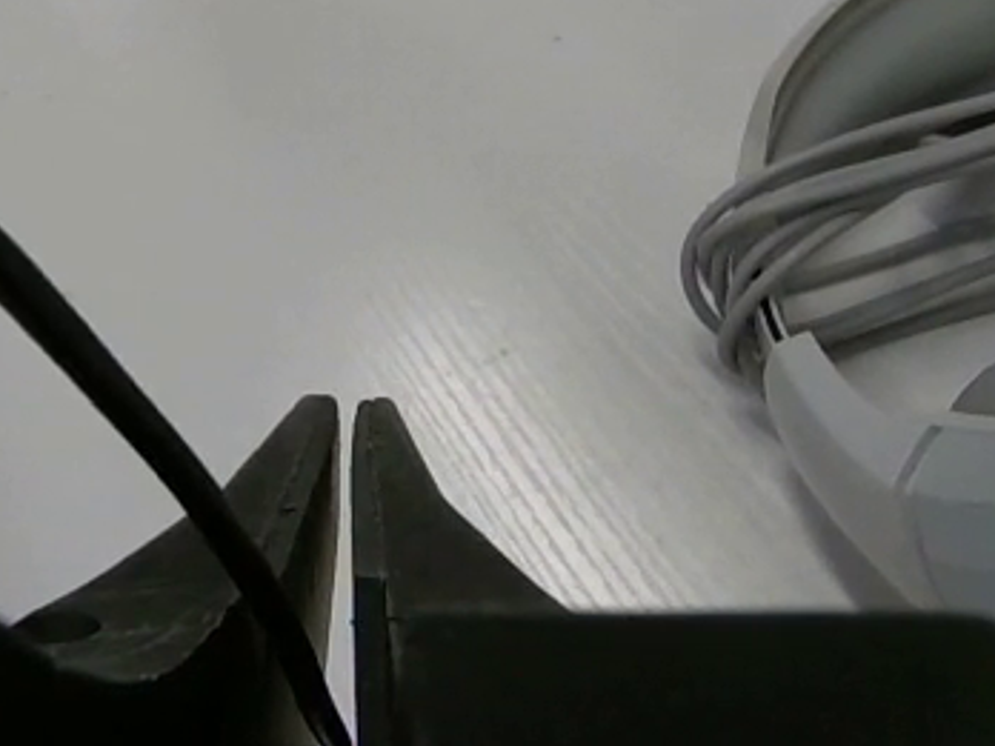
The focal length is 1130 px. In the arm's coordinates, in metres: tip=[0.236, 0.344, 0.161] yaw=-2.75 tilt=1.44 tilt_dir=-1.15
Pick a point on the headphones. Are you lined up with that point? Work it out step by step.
Headphones: at (944, 172)
Going straight down, the gripper lands at: (527, 673)
Offset right in the image ≈ 0.108 m
Offset up in the image ≈ 0.091 m
Image right, in the arm's axes = (cos(yaw), sin(yaw)) = (cos(-2.75), sin(-2.75)) = (-0.924, -0.382)
Image up, in the arm's axes = (-sin(yaw), cos(yaw)) = (0.382, -0.924)
Move = offset right · image right + offset up · image up = 0.108 · (-0.924, -0.382) + 0.091 · (0.382, -0.924) = (-0.065, -0.125) m
New position = tip + move = (0.236, 0.344) + (-0.065, -0.125) = (0.171, 0.219) m
Length of the move = √((-0.065)² + (-0.125)²) = 0.141 m
Lined up (within 0.02 m)? 0.141 ≥ 0.02, so no
